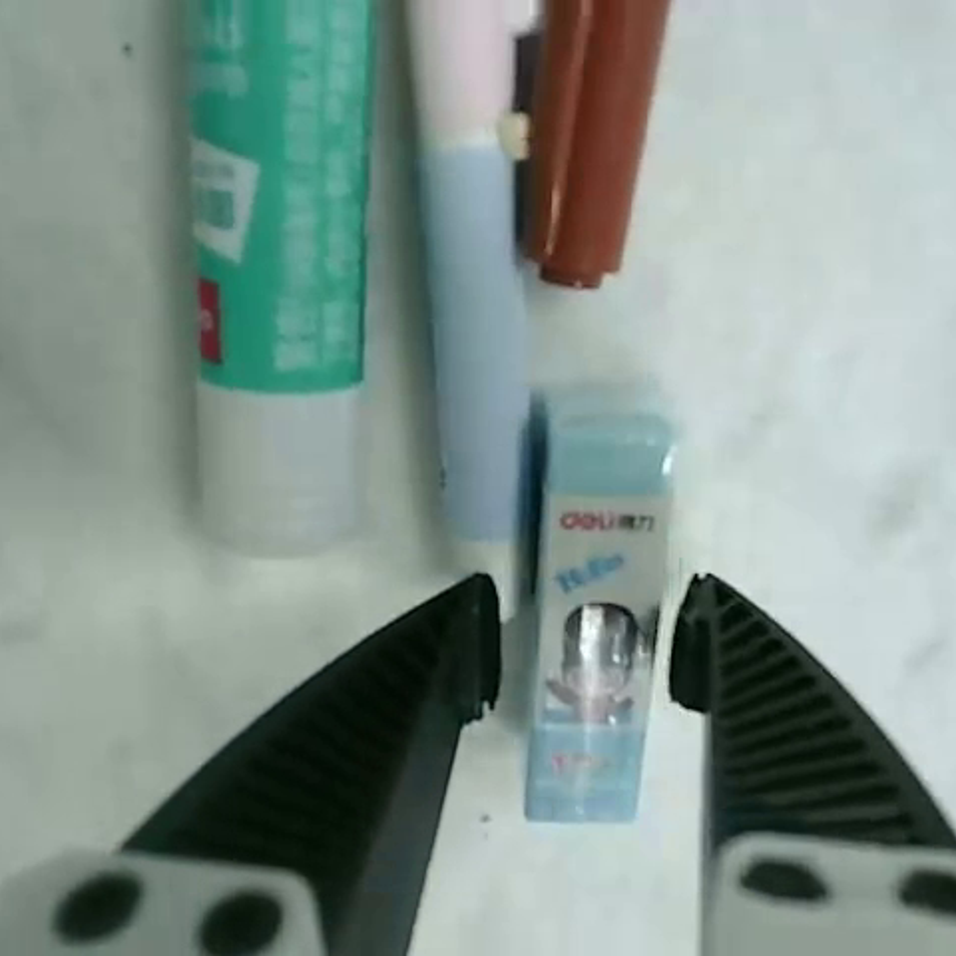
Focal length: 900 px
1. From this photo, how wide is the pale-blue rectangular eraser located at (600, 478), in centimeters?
2.0
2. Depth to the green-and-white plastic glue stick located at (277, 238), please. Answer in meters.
0.120
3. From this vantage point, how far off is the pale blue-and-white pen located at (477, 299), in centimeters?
13.1
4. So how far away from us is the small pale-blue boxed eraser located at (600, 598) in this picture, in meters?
0.144
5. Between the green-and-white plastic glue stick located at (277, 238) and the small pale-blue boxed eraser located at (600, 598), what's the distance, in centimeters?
7.2
